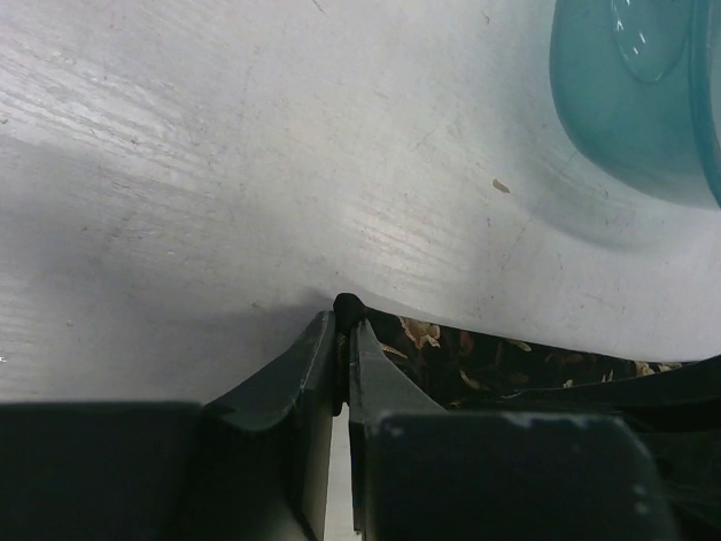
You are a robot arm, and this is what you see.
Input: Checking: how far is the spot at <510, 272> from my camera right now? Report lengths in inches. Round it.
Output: around 9 in
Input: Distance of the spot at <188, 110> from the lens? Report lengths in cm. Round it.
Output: around 13 cm
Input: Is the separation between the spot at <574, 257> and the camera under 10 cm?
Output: no
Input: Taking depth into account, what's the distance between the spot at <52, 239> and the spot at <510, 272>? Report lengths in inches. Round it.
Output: around 7 in
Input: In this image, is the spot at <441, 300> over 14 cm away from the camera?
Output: yes
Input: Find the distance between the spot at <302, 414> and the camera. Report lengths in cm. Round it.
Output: around 7 cm
